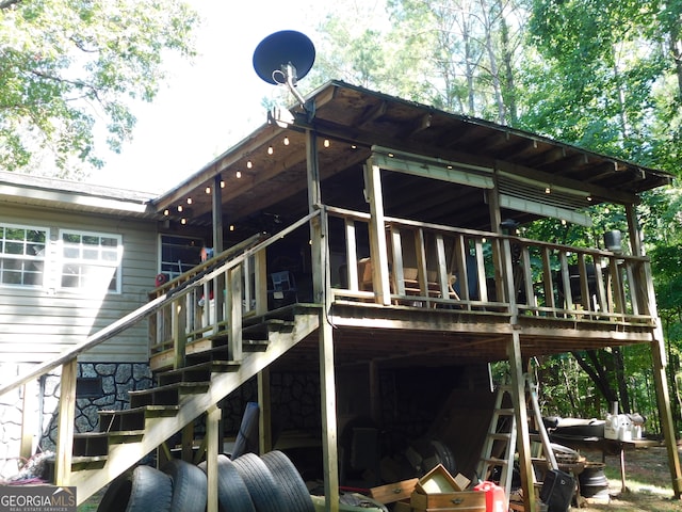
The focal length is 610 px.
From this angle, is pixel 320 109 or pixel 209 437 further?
pixel 320 109

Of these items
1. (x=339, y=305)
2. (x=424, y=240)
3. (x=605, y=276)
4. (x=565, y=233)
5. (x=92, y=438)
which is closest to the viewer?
(x=92, y=438)

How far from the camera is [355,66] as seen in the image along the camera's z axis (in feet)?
91.6

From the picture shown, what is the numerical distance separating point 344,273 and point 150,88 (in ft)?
45.1

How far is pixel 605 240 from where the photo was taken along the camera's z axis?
886 centimetres

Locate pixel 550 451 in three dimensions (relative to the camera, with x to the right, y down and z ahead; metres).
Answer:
(2.57, 2.40, 7.55)

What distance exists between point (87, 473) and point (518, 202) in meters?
6.06

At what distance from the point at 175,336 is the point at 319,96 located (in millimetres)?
2767

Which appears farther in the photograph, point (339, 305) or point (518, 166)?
point (518, 166)

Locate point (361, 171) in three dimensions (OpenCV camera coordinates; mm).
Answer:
(296, -1206, 8750)

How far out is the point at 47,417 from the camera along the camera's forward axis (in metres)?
8.50

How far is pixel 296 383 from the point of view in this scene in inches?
421

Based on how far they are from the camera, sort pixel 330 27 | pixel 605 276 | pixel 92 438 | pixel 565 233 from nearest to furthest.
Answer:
pixel 92 438 < pixel 605 276 < pixel 565 233 < pixel 330 27

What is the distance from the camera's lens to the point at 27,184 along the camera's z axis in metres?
8.36

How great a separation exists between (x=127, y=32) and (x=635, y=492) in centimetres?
1677

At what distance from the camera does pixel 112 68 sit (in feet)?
59.7

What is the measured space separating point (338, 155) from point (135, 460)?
427cm

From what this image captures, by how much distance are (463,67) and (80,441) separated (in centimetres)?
2351

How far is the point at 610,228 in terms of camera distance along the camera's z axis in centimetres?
1422

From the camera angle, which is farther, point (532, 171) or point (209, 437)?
point (532, 171)

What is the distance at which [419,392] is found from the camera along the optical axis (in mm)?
11852

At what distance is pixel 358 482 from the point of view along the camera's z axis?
8688mm

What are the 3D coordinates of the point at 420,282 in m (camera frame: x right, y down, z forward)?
(0.86, 0.28, 6.64)
